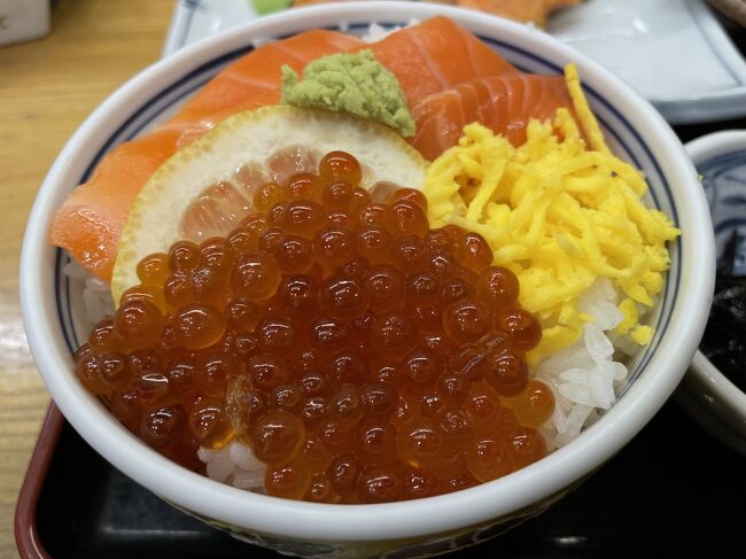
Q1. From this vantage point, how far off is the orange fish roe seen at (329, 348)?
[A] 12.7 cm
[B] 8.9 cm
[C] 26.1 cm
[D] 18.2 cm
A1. [D] 18.2 cm

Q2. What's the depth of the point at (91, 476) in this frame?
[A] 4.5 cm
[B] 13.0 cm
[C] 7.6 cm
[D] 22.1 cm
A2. [D] 22.1 cm

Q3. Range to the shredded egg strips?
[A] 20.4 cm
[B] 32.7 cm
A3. [A] 20.4 cm

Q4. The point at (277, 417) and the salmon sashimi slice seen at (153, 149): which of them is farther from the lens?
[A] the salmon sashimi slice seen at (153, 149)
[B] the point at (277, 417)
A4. [A] the salmon sashimi slice seen at (153, 149)

